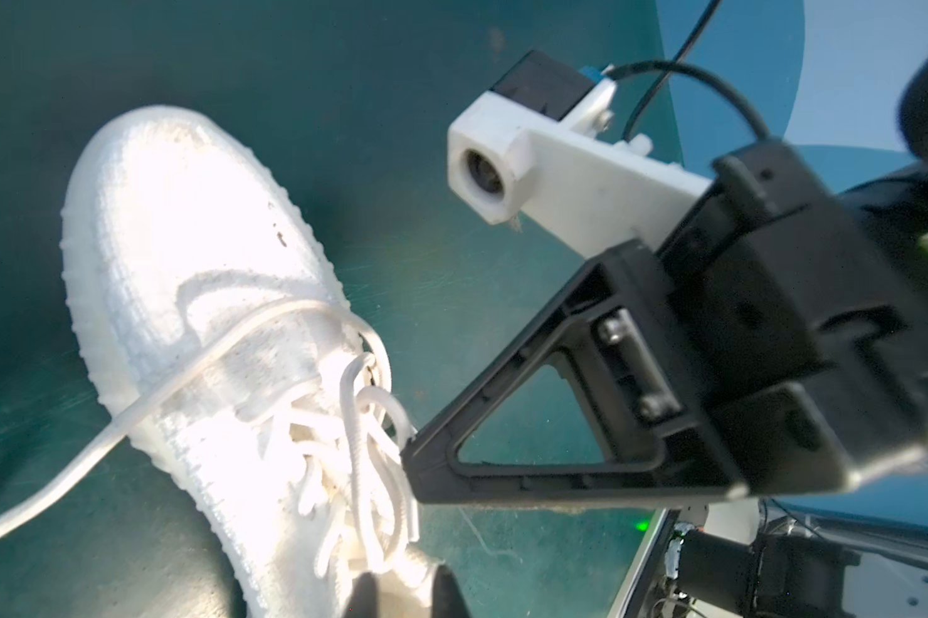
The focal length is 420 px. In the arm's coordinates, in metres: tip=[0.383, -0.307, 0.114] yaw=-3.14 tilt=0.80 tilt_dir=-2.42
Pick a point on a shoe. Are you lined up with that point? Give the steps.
Shoe: pixel (189, 244)
Spot straight below the gripper: (297, 514)
Gap right in the image ≈ -0.030 m
Gap up in the image ≈ 0.080 m
Image right, in the arm's axes = (cos(yaw), sin(yaw)) = (cos(-3.14), sin(-3.14)) = (-1.000, -0.002)
Image up, in the arm's axes = (-sin(yaw), cos(yaw)) = (0.002, -1.000)
Move = gap right · image right + gap up · image up = -0.030 · (-1.000, -0.002) + 0.080 · (0.002, -1.000) = (0.030, -0.080) m
Goal = tip + move = (0.383, -0.307) + (0.030, -0.080) = (0.413, -0.387) m
Distance to move = √(0.030² + (-0.080)²) = 0.085 m
Lined up (within 0.02 m)? 0.085 ≥ 0.02, so no
